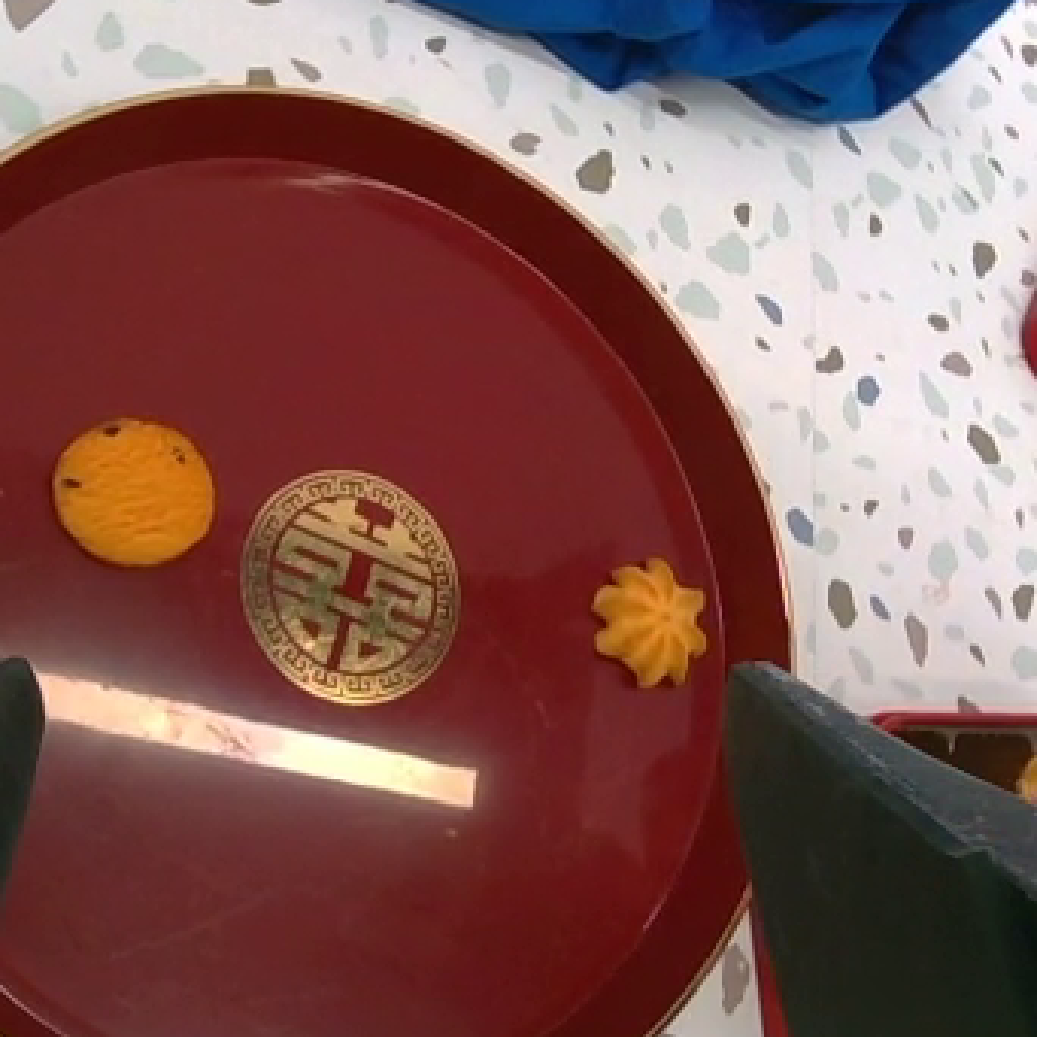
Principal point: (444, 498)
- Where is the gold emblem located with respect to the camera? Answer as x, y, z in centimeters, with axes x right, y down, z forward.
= (-2.9, 1.9, 35.0)
